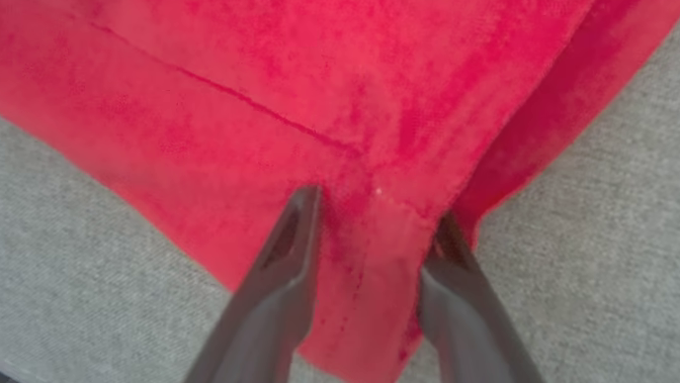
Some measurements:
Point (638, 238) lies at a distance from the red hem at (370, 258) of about 0.053 metres.
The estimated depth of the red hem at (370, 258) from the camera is 0.104 metres.
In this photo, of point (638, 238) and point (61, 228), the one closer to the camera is point (638, 238).
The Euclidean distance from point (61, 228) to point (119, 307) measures 0.026 metres.
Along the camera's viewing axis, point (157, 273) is 0.122 metres out.
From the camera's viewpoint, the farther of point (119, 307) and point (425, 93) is point (119, 307).
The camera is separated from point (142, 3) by 0.124 metres.
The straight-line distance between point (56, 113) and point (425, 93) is 0.100 metres.
